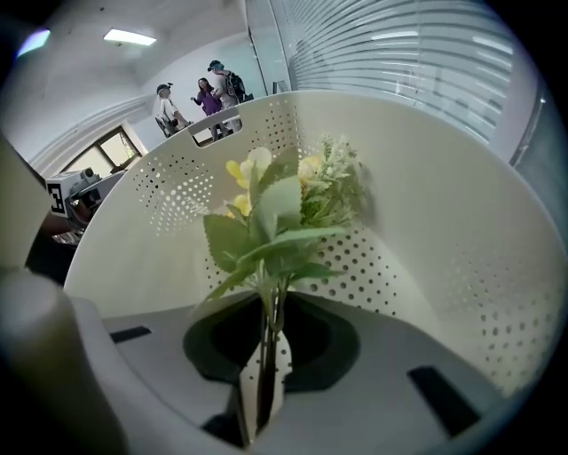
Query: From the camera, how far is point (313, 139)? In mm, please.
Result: 161
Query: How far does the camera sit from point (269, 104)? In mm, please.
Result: 151
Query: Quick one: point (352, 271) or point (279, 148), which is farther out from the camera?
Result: point (279, 148)
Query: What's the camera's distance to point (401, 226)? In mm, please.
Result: 104
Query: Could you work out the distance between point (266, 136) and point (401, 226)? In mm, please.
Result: 211
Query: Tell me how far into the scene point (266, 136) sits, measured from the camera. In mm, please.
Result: 183
